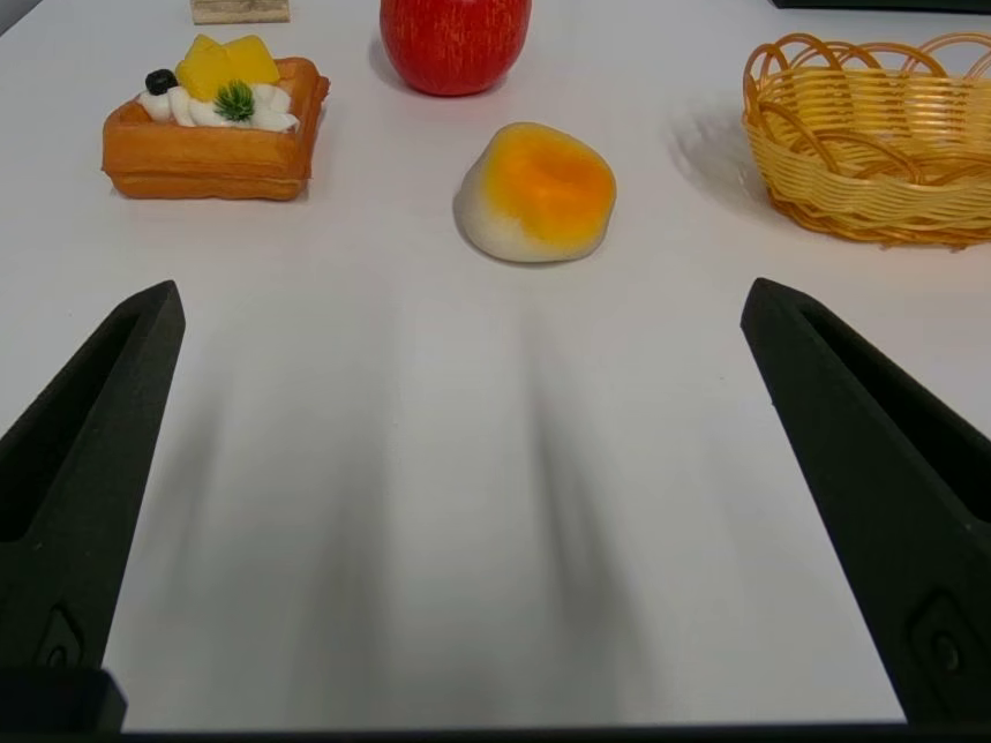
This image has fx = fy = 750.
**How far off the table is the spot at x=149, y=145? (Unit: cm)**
about 2.9 cm

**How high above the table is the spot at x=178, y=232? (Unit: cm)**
about 0.0 cm

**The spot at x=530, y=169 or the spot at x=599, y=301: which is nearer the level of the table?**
the spot at x=599, y=301

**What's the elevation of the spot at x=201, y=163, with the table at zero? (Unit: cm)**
about 2.2 cm

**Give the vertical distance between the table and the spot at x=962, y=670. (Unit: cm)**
about 10.1 cm

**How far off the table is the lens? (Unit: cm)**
about 17.3 cm

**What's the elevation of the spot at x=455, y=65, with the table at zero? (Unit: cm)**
about 2.5 cm

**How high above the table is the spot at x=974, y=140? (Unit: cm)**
about 1.7 cm

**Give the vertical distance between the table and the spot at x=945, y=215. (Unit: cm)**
about 2.2 cm

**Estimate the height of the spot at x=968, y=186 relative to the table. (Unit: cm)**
about 3.8 cm

